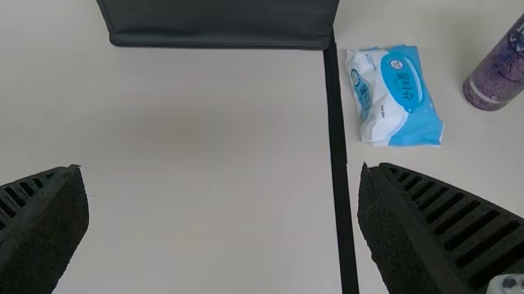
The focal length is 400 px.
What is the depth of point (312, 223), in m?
0.438
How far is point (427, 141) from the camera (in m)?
0.457
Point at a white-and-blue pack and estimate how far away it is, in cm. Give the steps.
Position in the image: (394, 100)
Edges: (385, 48), (404, 145)
Size in the image = √((404 - 385)² + (145 - 48)²) = 99 px
Real size ≈ 12.0 cm
Distance from the camera = focal length · real size / size in the image = 400 · 12.0 / 99 = 48.5 cm
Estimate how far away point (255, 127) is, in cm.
48.8
